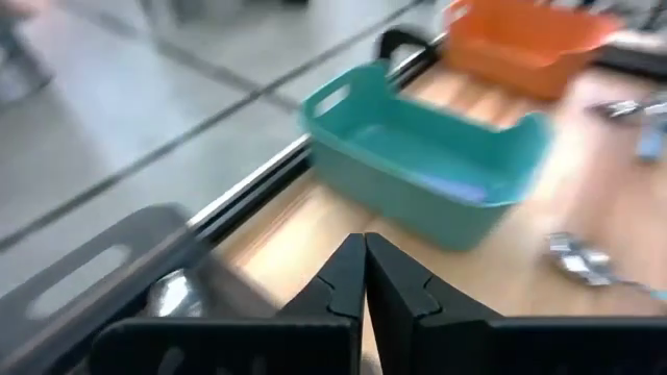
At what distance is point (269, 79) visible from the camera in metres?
2.25

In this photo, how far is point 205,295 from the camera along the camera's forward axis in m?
0.26

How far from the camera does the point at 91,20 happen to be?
117.60 inches

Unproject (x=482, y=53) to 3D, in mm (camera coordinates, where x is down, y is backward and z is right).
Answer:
(-185, -452, 197)

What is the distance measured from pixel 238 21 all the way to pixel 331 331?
3427 mm

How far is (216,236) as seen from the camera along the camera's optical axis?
300 mm

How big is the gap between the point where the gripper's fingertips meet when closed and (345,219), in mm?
212

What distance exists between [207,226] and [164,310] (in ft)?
0.28

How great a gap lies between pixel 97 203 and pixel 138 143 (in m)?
0.43

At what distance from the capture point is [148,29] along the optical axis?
9.361 feet

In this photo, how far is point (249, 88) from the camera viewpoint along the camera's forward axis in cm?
217.7

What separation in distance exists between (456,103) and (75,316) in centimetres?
45.7

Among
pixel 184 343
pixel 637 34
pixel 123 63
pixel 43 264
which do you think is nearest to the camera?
pixel 184 343

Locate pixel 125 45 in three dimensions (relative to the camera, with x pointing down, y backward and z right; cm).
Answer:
(-115.1, -263.9, -165.8)

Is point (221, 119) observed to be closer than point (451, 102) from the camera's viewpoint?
No

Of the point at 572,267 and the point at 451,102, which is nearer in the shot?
the point at 572,267

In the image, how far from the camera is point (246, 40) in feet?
8.85

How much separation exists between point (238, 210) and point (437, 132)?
0.23 meters

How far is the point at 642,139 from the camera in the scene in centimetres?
39.9

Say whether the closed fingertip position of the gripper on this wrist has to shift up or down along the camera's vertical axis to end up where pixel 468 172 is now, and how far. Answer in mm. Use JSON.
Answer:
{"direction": "up", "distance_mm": 39}

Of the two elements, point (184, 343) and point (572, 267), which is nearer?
point (184, 343)

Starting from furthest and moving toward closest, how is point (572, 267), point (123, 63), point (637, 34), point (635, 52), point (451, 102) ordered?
1. point (123, 63)
2. point (637, 34)
3. point (635, 52)
4. point (451, 102)
5. point (572, 267)

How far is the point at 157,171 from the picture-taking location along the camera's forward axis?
1631 millimetres

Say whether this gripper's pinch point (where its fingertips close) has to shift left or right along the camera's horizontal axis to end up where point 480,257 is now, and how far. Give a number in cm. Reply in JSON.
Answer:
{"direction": "right", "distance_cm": 11.5}

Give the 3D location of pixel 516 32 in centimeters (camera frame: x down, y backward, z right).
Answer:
(-24.8, -52.4, 28.3)

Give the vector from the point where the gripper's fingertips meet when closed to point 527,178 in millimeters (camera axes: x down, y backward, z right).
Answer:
(-28, -140, 133)

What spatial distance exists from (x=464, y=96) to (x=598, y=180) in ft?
0.64
